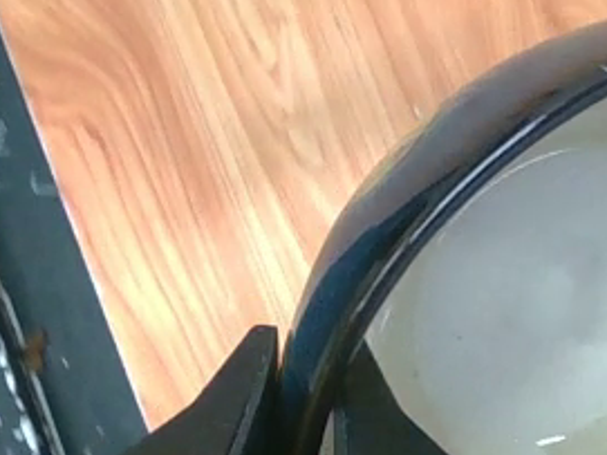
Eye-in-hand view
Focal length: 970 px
Pixel (388, 211) has a depth from the camera of eleven centimetres.
Pixel (229, 59) has a depth from the camera of thirty-two centimetres.
Pixel (574, 245) has a depth from the camera of sixteen centimetres.
Pixel (388, 377) has a depth from the camera of fifteen centimetres.
